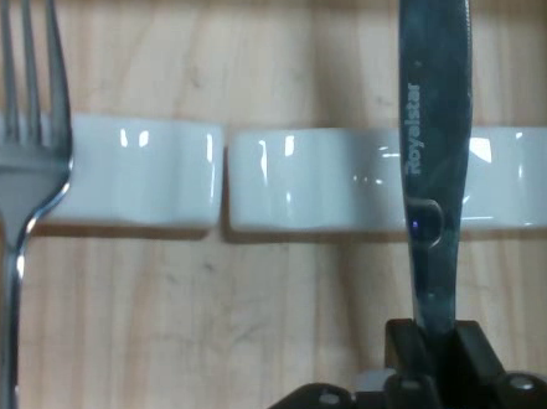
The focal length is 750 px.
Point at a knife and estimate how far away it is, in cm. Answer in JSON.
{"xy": [432, 115], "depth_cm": 16.8}
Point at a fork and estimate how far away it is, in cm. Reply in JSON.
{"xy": [20, 177], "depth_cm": 22.2}
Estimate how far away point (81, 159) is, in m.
0.228
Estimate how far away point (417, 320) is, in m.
0.176
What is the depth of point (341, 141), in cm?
24.0
